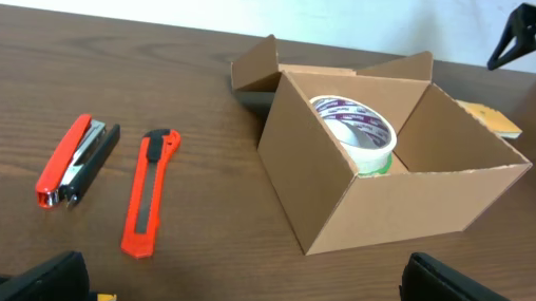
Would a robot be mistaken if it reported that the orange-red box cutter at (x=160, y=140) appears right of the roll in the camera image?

yes

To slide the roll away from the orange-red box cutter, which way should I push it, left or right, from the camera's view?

right

